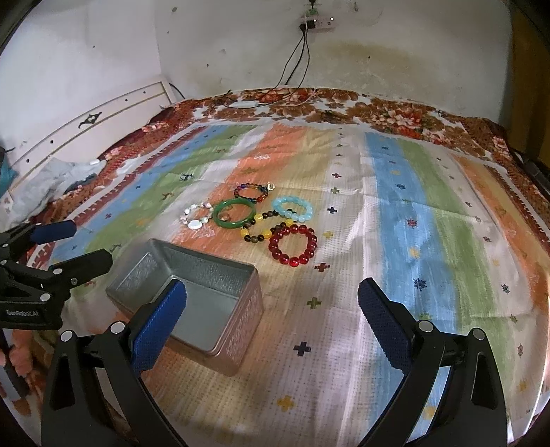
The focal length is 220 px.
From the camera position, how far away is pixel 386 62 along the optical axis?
2.320 ft

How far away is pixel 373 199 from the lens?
358mm

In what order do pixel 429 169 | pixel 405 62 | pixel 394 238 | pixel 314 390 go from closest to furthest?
pixel 314 390 → pixel 394 238 → pixel 429 169 → pixel 405 62

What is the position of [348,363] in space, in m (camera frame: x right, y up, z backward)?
(0.069, -0.131, -0.164)

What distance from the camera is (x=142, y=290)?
211 millimetres

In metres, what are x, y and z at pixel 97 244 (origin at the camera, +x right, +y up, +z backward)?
(-0.336, -0.040, -0.307)

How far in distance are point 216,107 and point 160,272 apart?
977mm

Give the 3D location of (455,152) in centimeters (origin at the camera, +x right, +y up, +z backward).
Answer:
(66.8, 26.5, -55.8)

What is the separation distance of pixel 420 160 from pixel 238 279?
1.892ft

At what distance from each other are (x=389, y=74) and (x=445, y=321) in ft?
3.491

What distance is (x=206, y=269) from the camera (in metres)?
0.218

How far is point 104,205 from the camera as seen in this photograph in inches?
16.44

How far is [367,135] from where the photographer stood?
61.3 centimetres

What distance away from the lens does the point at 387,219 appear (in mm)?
319

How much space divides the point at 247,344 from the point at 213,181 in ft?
1.158

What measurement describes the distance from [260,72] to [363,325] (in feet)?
3.842

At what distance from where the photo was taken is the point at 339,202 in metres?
0.361

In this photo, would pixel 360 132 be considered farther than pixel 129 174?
Yes

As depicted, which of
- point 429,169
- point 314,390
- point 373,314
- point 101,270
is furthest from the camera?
point 429,169

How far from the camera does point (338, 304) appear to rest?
21.6cm

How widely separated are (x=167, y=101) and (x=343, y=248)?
4.467ft

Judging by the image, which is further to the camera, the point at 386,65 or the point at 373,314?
the point at 386,65

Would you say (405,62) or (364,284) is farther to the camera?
(405,62)
